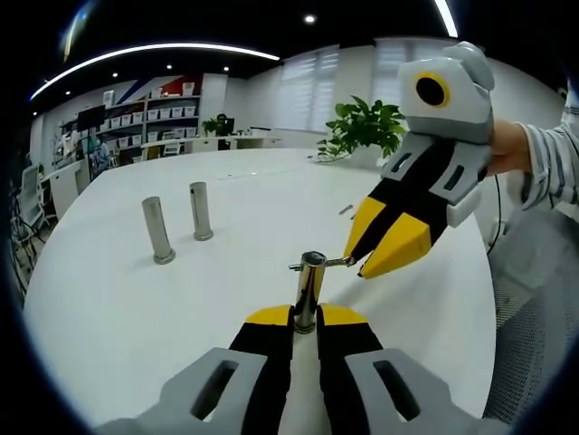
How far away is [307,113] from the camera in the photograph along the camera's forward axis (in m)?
3.172

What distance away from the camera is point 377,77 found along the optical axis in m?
2.054

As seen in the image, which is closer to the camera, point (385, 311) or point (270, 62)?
point (385, 311)

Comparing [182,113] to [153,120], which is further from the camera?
[182,113]

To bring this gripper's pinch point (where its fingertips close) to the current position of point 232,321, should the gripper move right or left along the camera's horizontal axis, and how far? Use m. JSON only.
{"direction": "left", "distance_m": 0.054}

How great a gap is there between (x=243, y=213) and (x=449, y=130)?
0.272 metres

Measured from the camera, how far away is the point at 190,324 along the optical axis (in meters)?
0.107

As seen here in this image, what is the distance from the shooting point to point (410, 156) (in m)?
0.127

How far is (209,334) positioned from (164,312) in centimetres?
4.4

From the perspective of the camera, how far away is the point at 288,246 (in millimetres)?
218

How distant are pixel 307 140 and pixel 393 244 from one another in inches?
139.54

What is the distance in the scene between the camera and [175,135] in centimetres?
349.1

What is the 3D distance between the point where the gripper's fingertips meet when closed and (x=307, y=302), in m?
0.011

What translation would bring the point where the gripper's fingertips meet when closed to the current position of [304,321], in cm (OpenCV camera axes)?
(-0.2, 0.8, 0.1)

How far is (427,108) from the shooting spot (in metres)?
0.101

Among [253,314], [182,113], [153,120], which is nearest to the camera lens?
[253,314]

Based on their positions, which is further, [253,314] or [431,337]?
[431,337]

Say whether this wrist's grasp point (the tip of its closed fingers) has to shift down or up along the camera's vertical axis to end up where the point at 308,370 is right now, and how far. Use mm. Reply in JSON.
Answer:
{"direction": "down", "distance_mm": 34}

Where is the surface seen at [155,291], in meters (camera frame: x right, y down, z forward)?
(-0.129, 0.060, 0.123)

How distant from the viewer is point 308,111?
313.6cm

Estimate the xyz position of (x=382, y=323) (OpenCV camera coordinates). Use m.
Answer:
(0.064, 0.082, 0.130)

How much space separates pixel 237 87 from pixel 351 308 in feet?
19.467

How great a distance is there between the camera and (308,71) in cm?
287.8

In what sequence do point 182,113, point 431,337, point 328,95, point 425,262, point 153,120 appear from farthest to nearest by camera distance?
point 182,113 → point 153,120 → point 328,95 → point 425,262 → point 431,337

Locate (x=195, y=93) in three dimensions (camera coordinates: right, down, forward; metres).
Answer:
(-2.690, -3.216, 3.465)

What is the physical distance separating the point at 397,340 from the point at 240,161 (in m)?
0.707

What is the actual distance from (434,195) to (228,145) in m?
4.006
